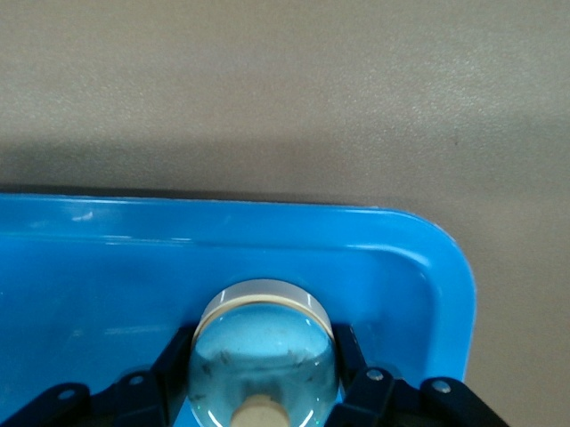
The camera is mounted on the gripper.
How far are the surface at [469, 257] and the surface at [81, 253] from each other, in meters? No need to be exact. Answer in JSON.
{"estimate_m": 0.17}
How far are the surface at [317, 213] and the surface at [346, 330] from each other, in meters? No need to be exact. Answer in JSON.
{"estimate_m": 0.06}
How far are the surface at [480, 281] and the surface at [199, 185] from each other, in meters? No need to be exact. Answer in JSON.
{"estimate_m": 0.13}
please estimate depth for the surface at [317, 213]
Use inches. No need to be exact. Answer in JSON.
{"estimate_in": 4}
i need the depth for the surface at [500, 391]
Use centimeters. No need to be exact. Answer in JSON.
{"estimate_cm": 16}
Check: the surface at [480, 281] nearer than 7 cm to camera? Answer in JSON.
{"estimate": false}
